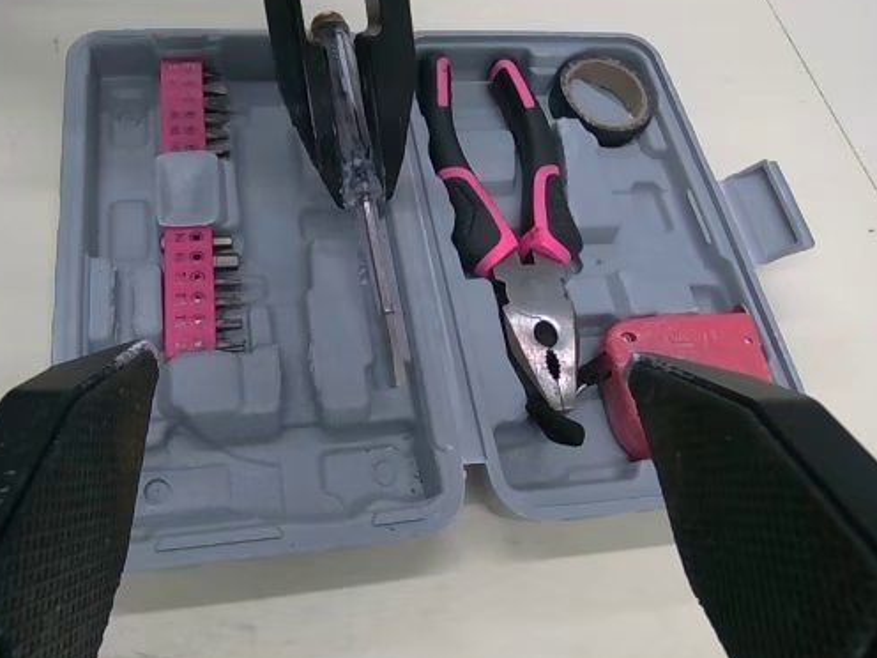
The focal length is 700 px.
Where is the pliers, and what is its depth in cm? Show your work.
Position in the image: (526, 262)
Endpoints: (461, 261), (579, 230)
Apparent size = sqrt((579 - 461)**2 + (261 - 230)**2) = 122 px
Actual size ~ 4.7 cm
Distance from the camera = focal length * actual size / apparent size = 700 * 4.7 / 122 = 27.0 cm
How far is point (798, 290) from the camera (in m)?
0.280
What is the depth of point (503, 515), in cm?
22.5
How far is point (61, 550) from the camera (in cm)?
6.7
